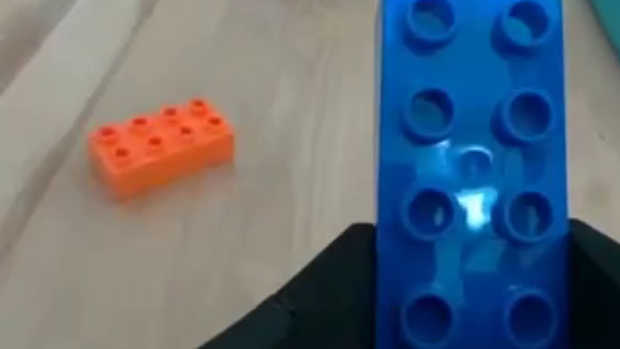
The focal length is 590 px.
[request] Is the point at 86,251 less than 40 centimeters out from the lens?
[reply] yes
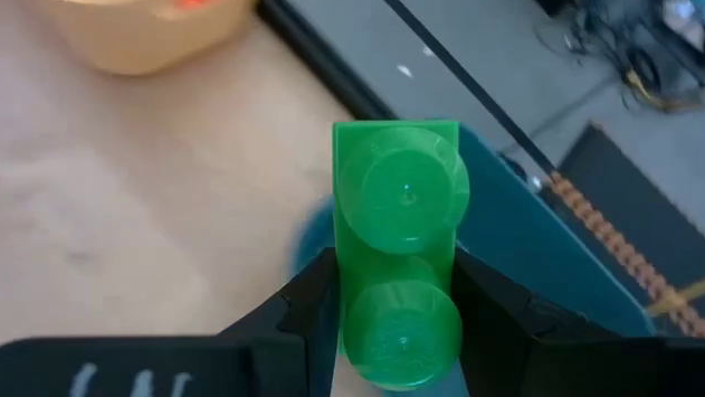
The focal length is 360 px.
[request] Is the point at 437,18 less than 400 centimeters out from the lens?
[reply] yes
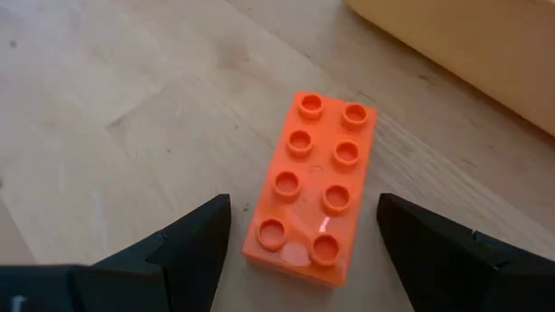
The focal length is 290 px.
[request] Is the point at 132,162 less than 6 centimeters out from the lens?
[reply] no
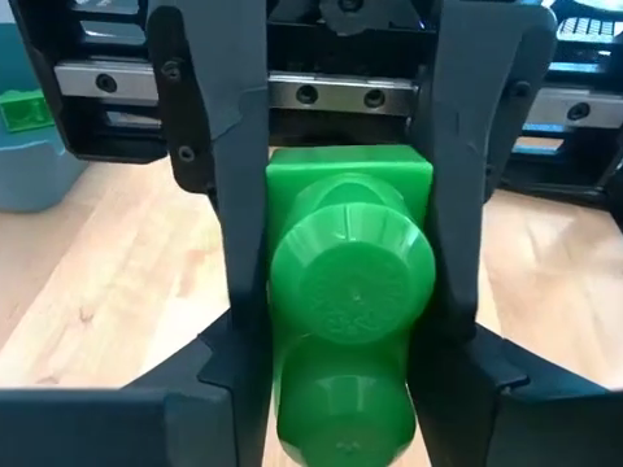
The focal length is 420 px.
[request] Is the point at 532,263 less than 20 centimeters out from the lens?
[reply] no
